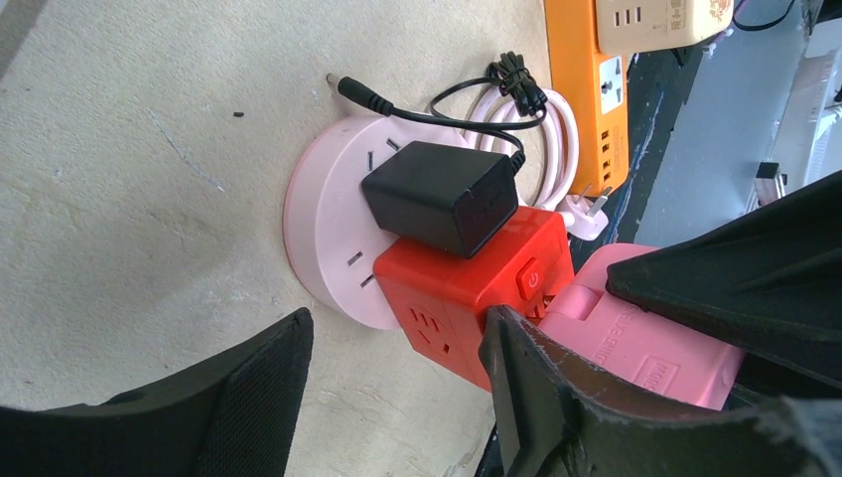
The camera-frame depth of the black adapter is 0.15 m.
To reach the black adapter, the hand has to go right.
